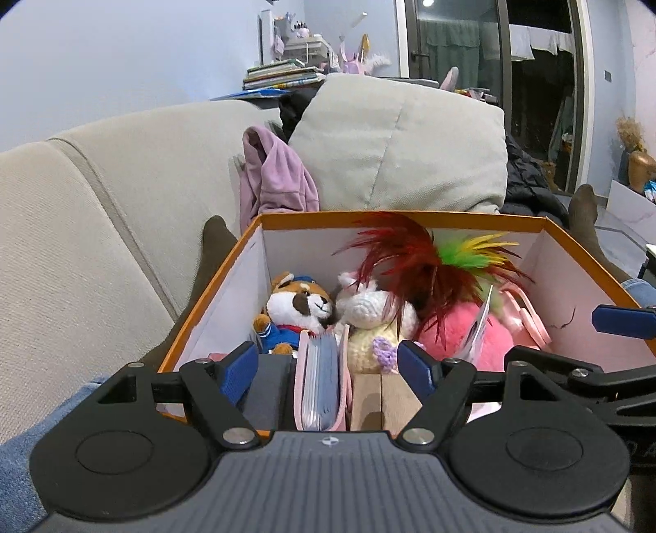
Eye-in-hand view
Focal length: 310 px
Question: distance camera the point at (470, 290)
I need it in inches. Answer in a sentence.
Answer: The point at (470, 290) sits 8.4 inches from the camera.

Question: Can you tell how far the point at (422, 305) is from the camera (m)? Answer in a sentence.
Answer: From the lens, the point at (422, 305) is about 0.223 meters away.

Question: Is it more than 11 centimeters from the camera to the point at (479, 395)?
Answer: nope

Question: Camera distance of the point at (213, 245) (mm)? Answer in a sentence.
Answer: The range from the camera to the point at (213, 245) is 352 millimeters.

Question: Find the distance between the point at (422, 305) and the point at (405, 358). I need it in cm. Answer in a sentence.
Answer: Measured in 3D, the distance from the point at (422, 305) to the point at (405, 358) is 10.9 centimeters.

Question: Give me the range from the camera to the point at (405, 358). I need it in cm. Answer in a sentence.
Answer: In this image, the depth of the point at (405, 358) is roughly 12.2 centimeters.

